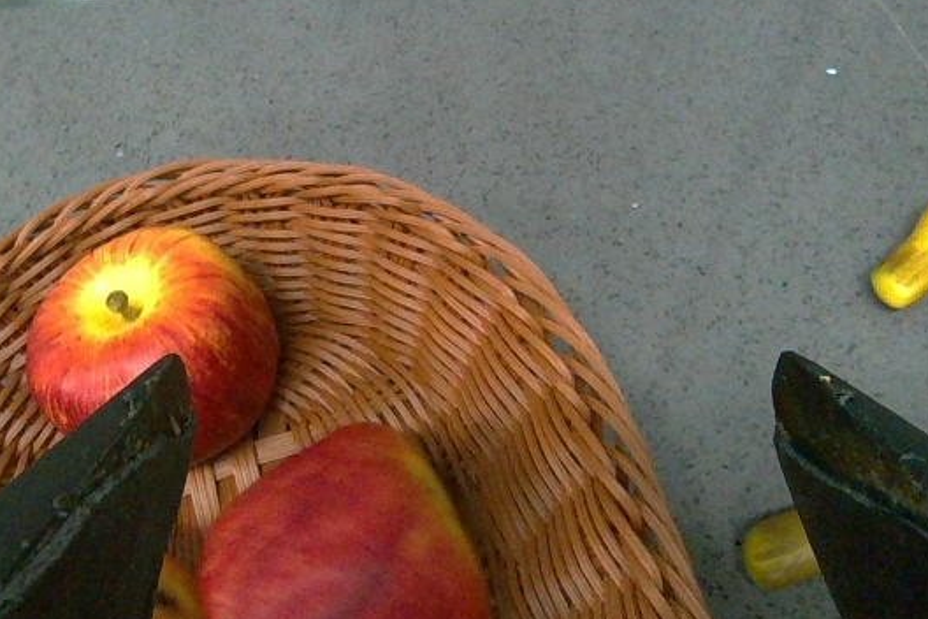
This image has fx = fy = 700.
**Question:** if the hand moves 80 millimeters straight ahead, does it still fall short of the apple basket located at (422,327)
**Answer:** yes

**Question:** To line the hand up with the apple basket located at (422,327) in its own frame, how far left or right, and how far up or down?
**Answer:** 2 millimeters left, 84 millimeters down

